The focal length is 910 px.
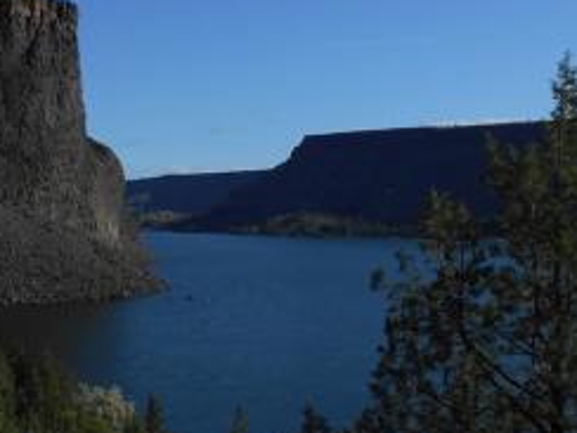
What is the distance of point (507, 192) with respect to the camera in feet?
33.2

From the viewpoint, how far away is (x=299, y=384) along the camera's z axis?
61844 millimetres

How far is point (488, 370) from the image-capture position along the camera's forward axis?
33.0 feet

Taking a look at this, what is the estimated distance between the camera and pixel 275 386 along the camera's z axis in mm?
61278

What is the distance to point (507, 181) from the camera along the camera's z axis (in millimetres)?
10092

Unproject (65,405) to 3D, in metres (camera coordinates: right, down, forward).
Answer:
(-9.72, 8.24, 38.62)

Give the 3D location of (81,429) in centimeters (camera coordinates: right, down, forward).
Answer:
(-854, 878, 3671)

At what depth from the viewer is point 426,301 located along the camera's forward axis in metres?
10.4

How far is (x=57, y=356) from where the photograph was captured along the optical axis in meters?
70.4

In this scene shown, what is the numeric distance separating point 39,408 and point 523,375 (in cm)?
3274

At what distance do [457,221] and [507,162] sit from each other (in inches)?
32.3

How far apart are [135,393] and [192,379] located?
5.07m

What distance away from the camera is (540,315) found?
32.1ft

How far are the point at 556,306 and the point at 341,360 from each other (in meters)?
60.8

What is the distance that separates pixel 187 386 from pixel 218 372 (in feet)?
14.8

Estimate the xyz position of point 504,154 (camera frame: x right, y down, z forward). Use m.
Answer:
(2.32, -0.67, 10.32)

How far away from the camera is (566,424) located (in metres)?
9.47

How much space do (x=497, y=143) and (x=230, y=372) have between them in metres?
57.9
